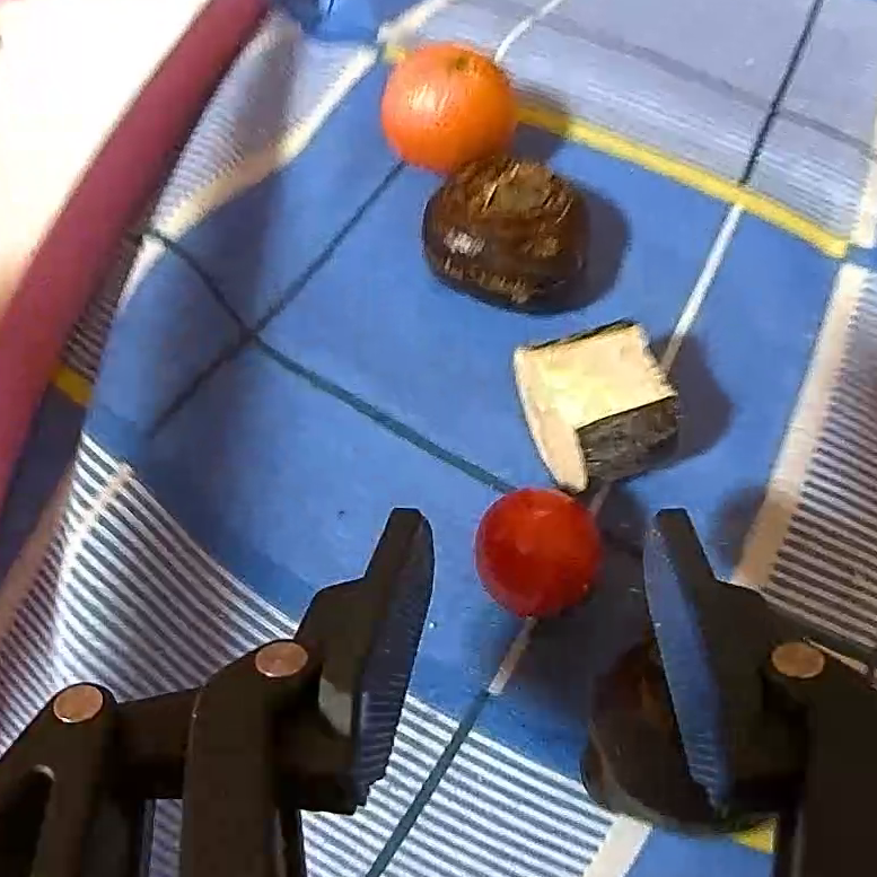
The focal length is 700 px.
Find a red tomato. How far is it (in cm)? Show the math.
Position in the image: (536, 540)
Edge pixels: (475, 553), (601, 553)
Size in the image = 601 − 475 = 126 px
True size ≈ 2.5 cm
Distance from the camera = focal length × true size / size in the image = 700 × 2.5 / 126 = 13.9 cm
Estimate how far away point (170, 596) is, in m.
0.125
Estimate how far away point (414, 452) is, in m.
0.158
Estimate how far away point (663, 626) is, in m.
0.101
